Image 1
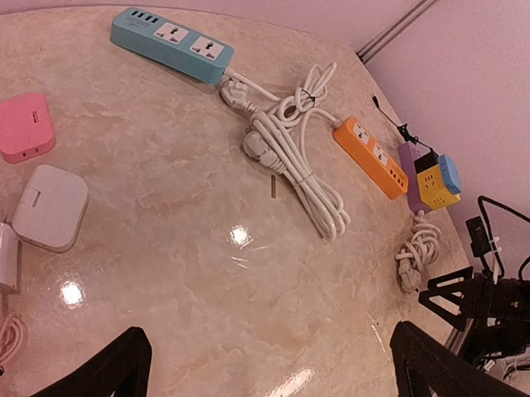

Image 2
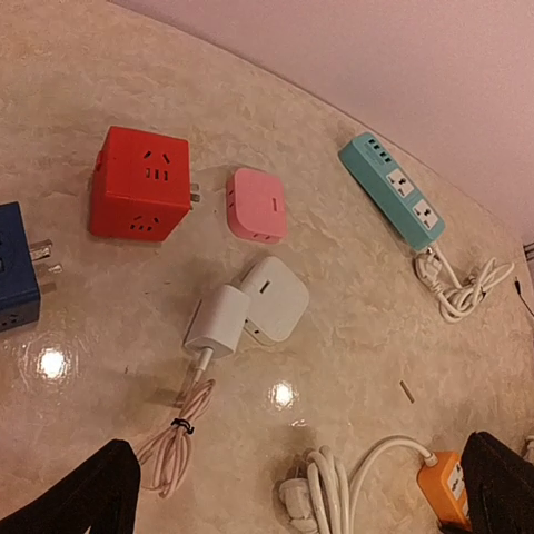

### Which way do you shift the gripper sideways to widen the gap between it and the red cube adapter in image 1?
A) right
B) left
A

